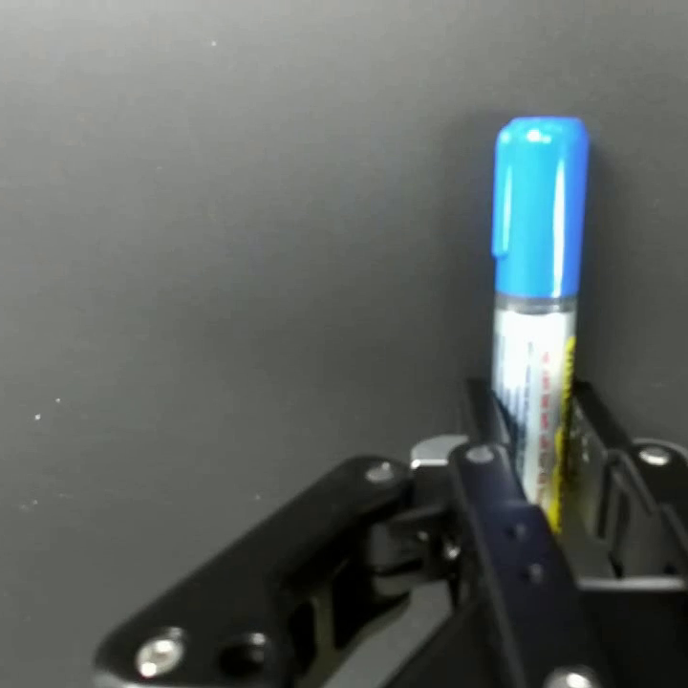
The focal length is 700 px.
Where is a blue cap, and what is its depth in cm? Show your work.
Pixel: (543, 141)
Edge pixels: (534, 296), (543, 118)
Apparent size = √((543 − 534)² + (296 − 118)²) = 178 px
True size ≈ 3.6 cm
Depth = focal length × true size ÷ apparent size = 700 × 3.6 ÷ 178 = 14.2 cm
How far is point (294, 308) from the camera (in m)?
0.170
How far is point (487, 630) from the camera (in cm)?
8.5
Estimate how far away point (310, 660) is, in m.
0.101
